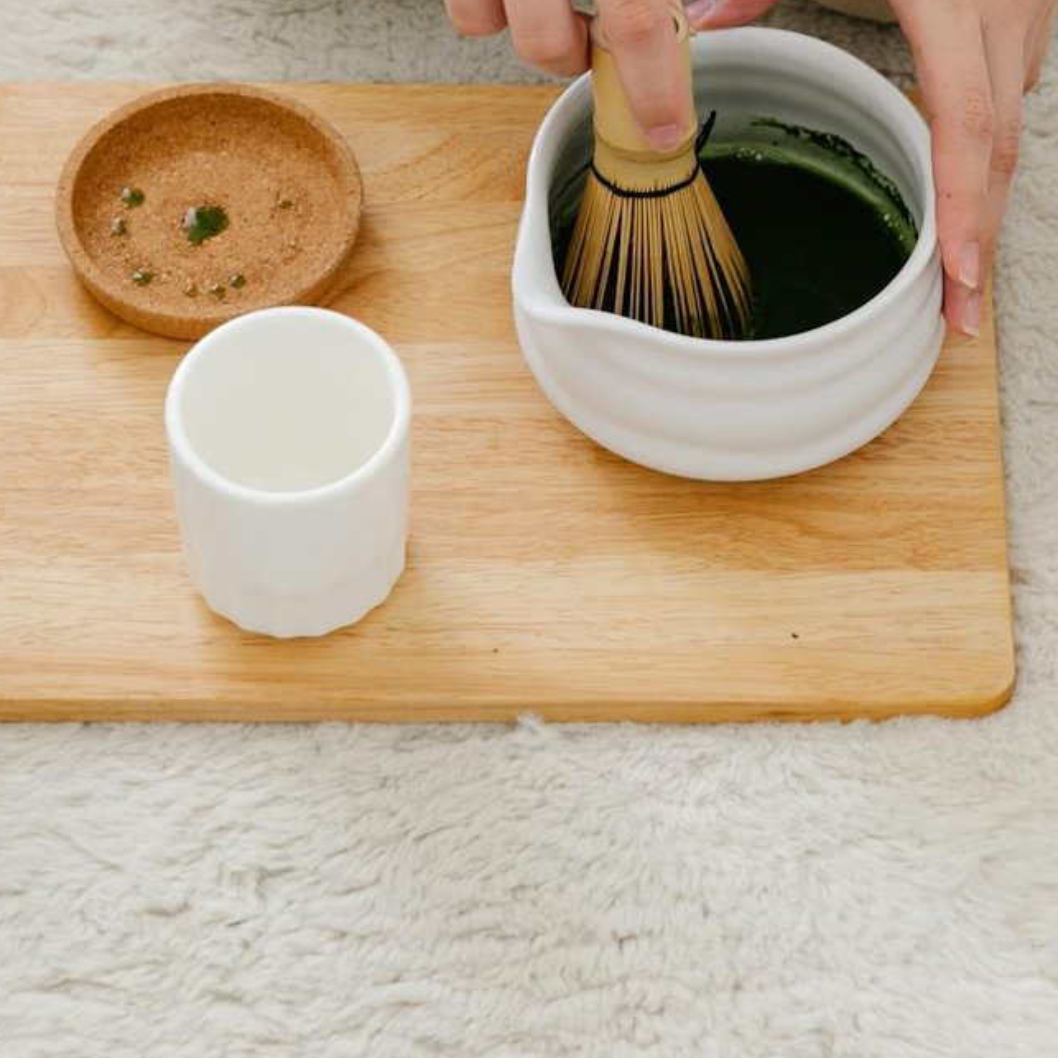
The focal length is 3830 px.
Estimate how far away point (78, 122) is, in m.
1.25
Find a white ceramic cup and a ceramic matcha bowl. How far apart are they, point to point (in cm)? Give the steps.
White ceramic cup: pixel (290, 469), depth ~ 112.9 cm
Ceramic matcha bowl: pixel (737, 377), depth ~ 109.8 cm
Offset across the image ~ 13.4 cm
Depth offset = 112.9 - 109.8 = 3.1 cm
Distance = sqrt(offset across the image**2 + depth offset**2) = sqrt(13.4**2 + 3.1**2) = 13.8 cm
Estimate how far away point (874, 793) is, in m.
1.13
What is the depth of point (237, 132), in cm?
122.8
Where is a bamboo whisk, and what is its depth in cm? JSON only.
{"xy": [654, 222], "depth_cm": 111.0}
